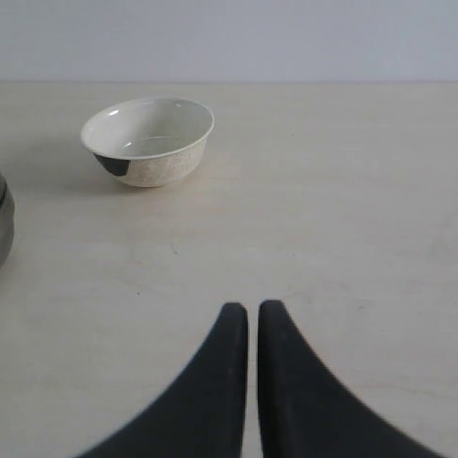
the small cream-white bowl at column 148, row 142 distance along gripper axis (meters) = 0.396
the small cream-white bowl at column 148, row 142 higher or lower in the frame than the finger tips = higher
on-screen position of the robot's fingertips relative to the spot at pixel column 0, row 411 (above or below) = above
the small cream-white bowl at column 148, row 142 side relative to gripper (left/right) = left
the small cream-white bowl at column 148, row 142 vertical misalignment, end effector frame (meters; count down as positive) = 0.036
